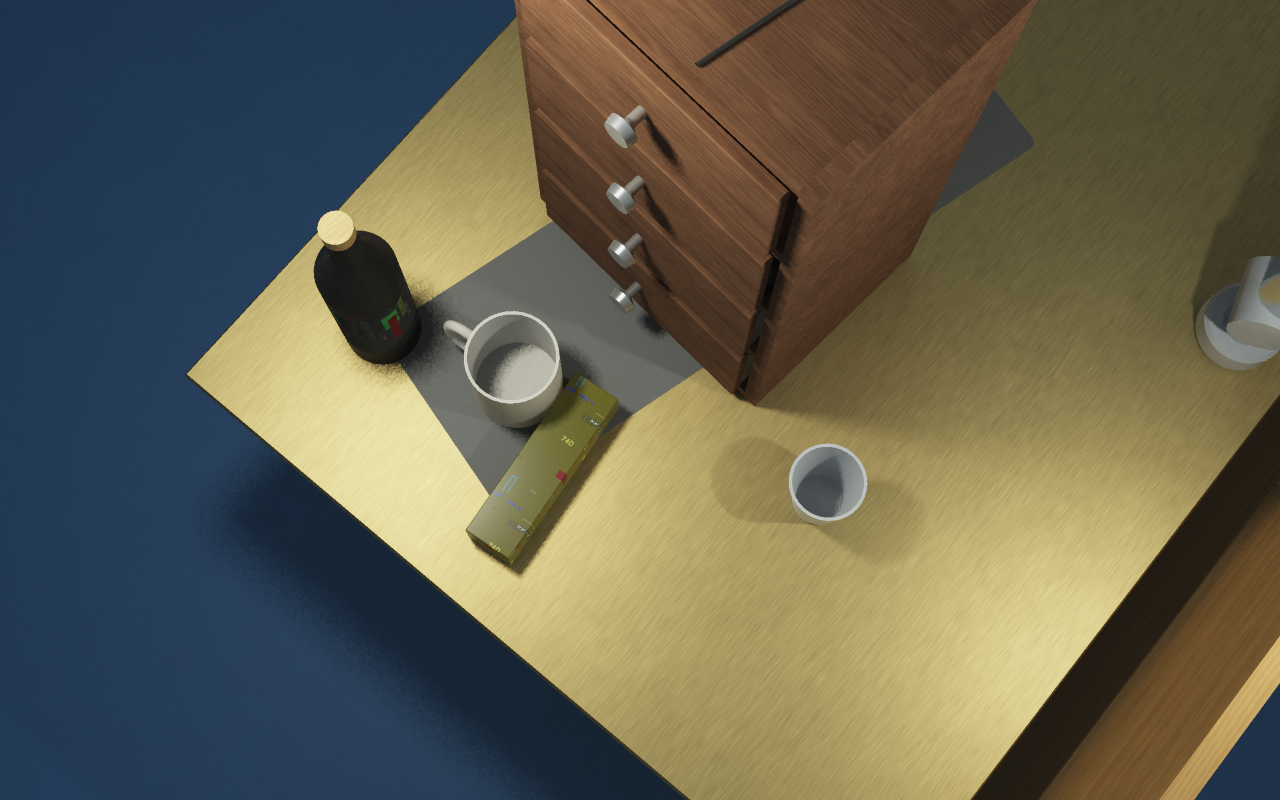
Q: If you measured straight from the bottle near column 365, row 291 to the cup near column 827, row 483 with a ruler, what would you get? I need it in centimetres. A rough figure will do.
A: 49 cm
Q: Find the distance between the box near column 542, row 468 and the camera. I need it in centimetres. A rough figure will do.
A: 169 cm
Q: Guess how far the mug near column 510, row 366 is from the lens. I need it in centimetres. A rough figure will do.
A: 175 cm
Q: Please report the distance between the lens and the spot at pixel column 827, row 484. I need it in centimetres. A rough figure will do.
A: 172 cm
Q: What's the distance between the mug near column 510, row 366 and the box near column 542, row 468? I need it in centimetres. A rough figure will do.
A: 12 cm
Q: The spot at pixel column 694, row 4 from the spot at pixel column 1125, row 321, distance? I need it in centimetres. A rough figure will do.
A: 74 cm
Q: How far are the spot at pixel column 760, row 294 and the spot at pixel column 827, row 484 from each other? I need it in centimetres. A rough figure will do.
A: 35 cm
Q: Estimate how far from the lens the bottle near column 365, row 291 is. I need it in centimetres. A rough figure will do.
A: 155 cm
